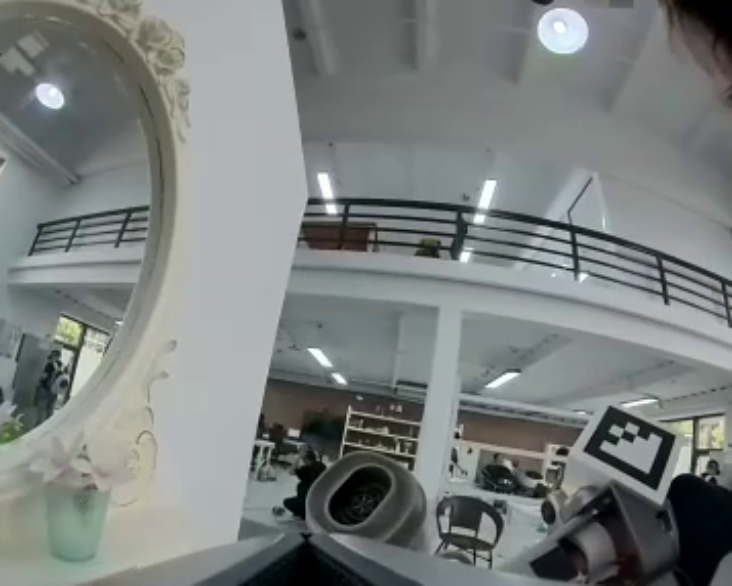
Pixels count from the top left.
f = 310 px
point (312, 298) vs point (140, 500) depth delta (feet): 9.3
point (484, 310) depth beyond point (158, 462) (feet): 8.2
point (548, 248) camera depth (feet): 11.9
point (564, 285) depth value (feet): 9.8
point (370, 238) depth (feet): 11.7
Euclidean point (370, 238)–point (564, 285) (feet): 6.8
